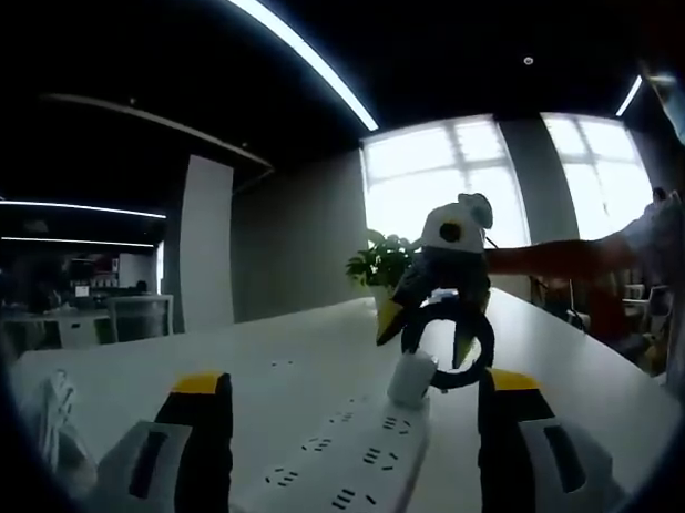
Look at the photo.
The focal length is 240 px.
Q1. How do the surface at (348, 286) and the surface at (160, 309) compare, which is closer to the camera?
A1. The surface at (160, 309).

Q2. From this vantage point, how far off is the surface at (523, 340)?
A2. About 34.0 cm.

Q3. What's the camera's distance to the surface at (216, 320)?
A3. About 229.6 cm.

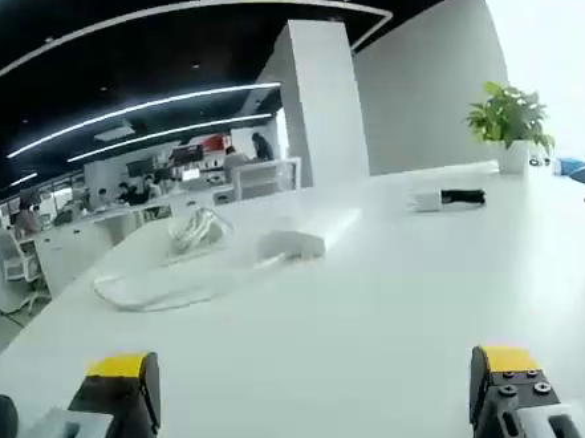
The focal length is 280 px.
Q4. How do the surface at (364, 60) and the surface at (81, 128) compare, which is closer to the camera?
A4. The surface at (364, 60).

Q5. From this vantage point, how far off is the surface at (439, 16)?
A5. About 195.3 cm.

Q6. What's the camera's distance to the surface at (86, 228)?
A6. About 202.2 cm.

